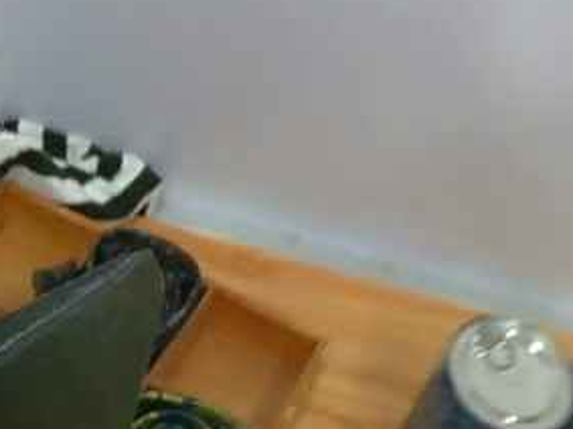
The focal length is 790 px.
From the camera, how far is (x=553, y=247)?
2.106 ft

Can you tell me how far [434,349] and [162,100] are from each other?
28.6 cm

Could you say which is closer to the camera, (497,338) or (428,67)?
(497,338)

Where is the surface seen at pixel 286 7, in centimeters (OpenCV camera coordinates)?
(0.1, -14.2, 54.2)

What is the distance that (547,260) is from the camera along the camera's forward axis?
2.140ft

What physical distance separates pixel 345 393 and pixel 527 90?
254mm

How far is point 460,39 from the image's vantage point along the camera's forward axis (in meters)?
0.530

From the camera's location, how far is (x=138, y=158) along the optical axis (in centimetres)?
65.6

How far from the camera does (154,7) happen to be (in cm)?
56.6

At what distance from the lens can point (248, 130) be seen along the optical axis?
624mm

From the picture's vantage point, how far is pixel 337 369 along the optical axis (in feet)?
1.929

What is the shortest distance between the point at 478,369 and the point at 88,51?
36.3cm

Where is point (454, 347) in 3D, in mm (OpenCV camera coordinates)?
(105, 82, 486)

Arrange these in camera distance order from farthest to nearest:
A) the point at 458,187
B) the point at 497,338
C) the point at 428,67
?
the point at 458,187 → the point at 428,67 → the point at 497,338

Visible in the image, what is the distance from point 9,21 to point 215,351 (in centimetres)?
28.4

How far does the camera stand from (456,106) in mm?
567

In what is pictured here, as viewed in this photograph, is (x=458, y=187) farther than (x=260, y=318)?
Yes

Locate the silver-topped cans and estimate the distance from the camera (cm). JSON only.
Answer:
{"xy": [488, 403], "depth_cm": 46.2}
